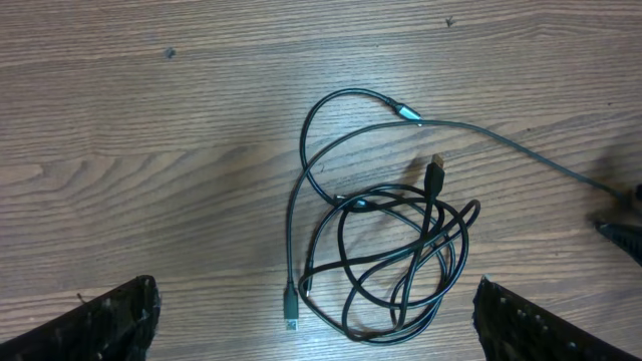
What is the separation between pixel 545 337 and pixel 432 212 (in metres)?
0.268

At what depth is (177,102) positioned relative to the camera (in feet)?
0.984

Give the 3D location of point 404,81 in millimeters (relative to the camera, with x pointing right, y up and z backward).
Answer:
(79, 95, -313)

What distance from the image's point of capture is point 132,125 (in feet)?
0.982

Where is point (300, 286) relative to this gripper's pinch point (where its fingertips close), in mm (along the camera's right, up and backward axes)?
(-20, -71, -228)

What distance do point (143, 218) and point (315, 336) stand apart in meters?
0.206

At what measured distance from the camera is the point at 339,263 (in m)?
0.319

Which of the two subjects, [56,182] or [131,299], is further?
[56,182]

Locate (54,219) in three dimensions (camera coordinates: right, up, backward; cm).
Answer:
(-25.1, -3.6, -30.3)

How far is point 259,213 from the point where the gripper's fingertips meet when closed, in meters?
0.228

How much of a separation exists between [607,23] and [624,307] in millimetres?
301

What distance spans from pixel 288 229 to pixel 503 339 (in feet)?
0.814

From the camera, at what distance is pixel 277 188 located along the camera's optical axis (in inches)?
12.39

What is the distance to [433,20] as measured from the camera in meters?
0.309

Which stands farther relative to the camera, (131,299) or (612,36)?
(612,36)

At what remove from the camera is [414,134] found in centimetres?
31.9

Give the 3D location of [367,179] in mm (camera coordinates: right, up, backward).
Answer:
(45, 1, -320)

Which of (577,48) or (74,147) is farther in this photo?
(577,48)

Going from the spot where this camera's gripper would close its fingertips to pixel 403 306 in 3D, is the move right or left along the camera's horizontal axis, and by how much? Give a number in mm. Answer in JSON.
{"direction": "right", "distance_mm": 75}

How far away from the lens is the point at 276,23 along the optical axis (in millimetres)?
299

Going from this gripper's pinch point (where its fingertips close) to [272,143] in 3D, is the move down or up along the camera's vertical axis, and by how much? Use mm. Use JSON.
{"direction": "up", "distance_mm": 69}

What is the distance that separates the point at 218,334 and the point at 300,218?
144 mm

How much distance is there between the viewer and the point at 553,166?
13.05 inches

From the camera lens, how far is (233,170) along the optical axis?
0.310m

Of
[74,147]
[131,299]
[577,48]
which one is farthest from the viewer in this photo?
[577,48]

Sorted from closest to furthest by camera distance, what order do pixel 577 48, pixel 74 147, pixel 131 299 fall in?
pixel 131 299 < pixel 74 147 < pixel 577 48

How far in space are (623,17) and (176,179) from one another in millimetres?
466
